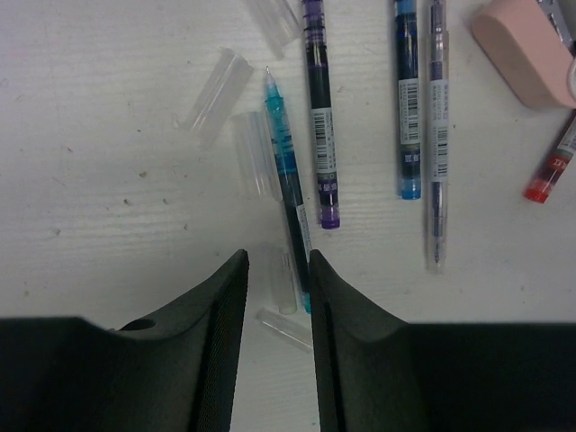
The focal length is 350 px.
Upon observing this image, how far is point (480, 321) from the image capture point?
0.681 feet

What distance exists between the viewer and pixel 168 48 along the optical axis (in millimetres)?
153

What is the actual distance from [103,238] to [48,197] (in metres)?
0.030

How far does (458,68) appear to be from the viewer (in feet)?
0.559

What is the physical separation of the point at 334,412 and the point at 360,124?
13.4 centimetres

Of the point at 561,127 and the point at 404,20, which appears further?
the point at 561,127

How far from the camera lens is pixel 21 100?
0.495 feet

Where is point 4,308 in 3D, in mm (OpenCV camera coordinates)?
(-143, 44, 172)

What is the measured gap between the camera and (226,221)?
0.572 ft

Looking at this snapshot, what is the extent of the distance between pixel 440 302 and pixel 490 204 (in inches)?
2.42

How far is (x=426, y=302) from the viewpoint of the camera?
0.200 m

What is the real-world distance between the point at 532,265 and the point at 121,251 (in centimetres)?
22.6

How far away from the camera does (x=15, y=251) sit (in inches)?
6.52

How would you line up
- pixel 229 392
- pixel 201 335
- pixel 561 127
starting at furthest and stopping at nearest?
1. pixel 561 127
2. pixel 229 392
3. pixel 201 335

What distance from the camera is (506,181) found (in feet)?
0.616

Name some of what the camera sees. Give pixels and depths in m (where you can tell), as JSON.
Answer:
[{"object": "blue pen", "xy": [408, 99], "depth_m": 0.164}, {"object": "red pen", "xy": [549, 171], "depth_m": 0.182}, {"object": "clear pen", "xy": [437, 135]}, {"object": "pink eraser", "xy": [526, 49], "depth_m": 0.149}, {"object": "purple pen", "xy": [319, 117], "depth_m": 0.161}, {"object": "teal pen", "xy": [288, 180], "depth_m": 0.168}]

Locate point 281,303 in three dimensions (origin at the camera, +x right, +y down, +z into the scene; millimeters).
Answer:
(-7, 46, 189)

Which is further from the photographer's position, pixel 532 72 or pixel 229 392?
pixel 532 72
